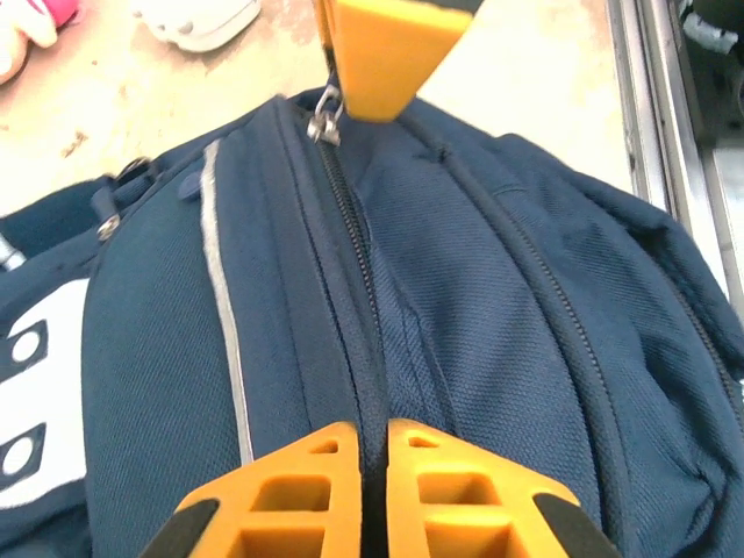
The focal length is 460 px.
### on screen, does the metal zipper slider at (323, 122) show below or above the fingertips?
In the image, the metal zipper slider at (323, 122) is above the fingertips.

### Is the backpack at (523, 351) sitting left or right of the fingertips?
From what I can see, right.

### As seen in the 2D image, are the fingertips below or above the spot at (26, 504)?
In the 2D image, the fingertips are above the spot at (26, 504).

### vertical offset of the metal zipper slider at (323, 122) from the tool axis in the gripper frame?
You'd move 5.5 centimetres up.

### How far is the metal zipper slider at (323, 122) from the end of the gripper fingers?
The gap is 8.6 centimetres.

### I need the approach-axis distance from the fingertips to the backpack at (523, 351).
2.4 centimetres in the pointing direction.

